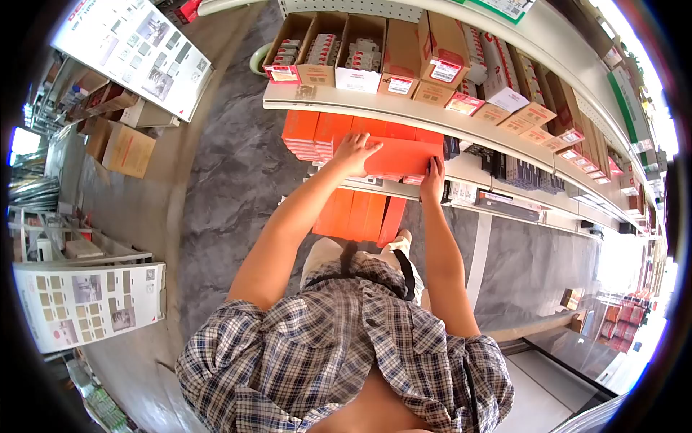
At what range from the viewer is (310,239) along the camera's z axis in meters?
1.401

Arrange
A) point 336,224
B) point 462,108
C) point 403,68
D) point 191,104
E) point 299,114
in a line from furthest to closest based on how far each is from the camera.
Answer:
point 191,104 > point 336,224 > point 299,114 > point 462,108 > point 403,68

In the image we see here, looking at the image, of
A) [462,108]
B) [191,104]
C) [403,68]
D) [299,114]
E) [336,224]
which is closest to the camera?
[403,68]

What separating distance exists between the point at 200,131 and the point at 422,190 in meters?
1.854

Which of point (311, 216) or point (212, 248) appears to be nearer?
point (311, 216)

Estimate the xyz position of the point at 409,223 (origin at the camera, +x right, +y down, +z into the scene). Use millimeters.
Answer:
(429, 100, 1435)

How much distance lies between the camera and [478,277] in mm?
1417

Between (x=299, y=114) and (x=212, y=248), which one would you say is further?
(x=212, y=248)

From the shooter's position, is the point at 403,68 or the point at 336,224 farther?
the point at 336,224

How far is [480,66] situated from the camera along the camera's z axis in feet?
1.133

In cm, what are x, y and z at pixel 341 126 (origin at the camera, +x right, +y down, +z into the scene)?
(-1.1, -24.1, 61.4)

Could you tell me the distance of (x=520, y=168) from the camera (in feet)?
2.456

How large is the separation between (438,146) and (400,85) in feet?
0.986

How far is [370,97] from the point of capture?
0.474 m

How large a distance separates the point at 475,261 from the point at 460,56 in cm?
150.7

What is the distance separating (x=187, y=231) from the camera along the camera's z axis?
1435 mm

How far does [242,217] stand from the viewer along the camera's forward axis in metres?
1.425

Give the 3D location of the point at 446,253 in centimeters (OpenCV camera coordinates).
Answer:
(20.9, 9.3, 41.6)

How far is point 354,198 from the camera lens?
4.471 ft

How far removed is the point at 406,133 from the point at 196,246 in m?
1.627

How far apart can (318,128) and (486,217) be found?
1.472 meters

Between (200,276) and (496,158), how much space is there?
2.052m

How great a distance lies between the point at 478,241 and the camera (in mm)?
1434
